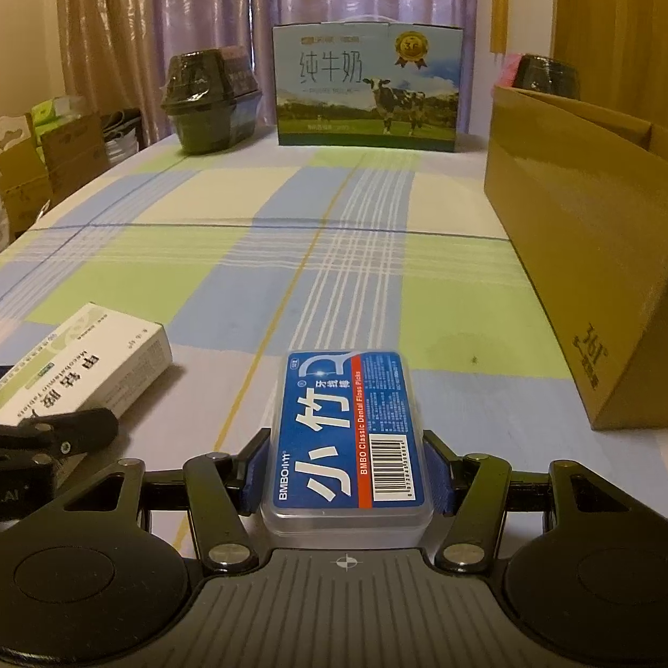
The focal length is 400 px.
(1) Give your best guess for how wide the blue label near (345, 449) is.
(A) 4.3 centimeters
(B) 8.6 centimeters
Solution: (A) 4.3 centimeters
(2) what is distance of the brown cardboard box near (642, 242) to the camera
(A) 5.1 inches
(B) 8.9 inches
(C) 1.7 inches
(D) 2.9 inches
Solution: (A) 5.1 inches
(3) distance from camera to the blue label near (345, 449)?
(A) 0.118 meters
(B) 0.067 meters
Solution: (A) 0.118 meters
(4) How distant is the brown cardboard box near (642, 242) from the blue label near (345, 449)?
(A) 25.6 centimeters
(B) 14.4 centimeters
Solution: (B) 14.4 centimeters
